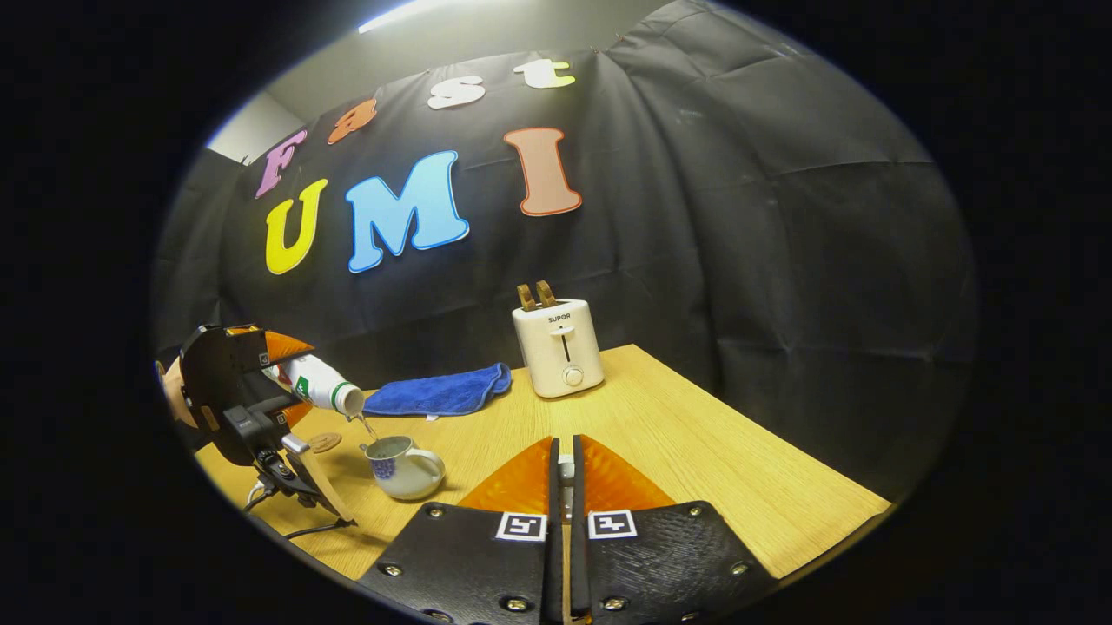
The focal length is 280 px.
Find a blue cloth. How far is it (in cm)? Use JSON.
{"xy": [433, 391], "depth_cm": 49.3}
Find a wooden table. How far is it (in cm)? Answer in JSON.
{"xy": [695, 469], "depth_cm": 19.1}
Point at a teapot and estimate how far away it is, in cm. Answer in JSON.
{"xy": [404, 469], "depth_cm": 19.8}
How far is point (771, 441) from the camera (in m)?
0.183
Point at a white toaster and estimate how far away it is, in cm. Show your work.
Pixel: (556, 348)
Endpoints: (523, 356), (595, 338)
Size in the image = √((595 − 523)² + (356 − 338)²) = 74 px
Physical size ≈ 12.4 cm
Depth = focal length × physical size / size in the image = 280 × 12.4 / 74 = 46.9 cm
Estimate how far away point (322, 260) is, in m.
0.570
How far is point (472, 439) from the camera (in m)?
0.341
